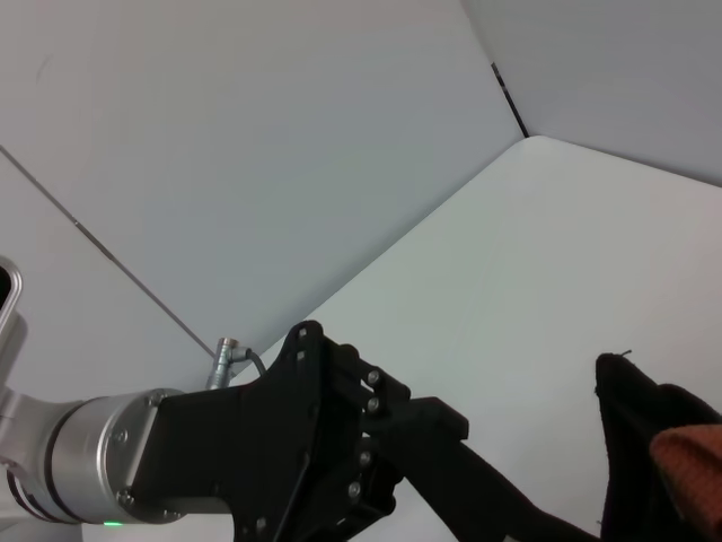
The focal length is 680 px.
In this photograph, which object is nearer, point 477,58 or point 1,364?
point 1,364

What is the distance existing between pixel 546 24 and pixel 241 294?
37.8 cm

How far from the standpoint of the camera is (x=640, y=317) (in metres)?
0.467

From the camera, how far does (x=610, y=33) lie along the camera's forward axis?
0.514 m

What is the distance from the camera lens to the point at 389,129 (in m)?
0.695

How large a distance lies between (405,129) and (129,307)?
325mm

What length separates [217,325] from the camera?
694mm

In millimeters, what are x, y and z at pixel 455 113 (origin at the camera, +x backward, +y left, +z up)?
(-721, -91, 168)

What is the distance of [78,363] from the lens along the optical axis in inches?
25.56

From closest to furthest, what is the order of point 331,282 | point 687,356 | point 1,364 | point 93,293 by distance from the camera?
point 1,364
point 687,356
point 93,293
point 331,282

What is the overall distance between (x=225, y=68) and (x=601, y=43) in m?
0.317

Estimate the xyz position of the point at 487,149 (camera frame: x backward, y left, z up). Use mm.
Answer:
(-753, -131, 136)

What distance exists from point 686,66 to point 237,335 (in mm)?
472

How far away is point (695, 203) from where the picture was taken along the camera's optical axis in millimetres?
518

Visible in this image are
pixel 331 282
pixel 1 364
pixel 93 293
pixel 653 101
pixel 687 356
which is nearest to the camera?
pixel 1 364

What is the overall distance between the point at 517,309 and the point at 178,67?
35.2 centimetres

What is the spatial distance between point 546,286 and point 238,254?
30.4cm

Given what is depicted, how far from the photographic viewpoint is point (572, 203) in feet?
1.946

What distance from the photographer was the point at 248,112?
63.1cm

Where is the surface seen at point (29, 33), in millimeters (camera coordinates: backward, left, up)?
(-538, 265, 187)

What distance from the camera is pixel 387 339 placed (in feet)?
1.934

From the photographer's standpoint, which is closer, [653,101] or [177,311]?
[653,101]

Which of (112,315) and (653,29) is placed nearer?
(653,29)
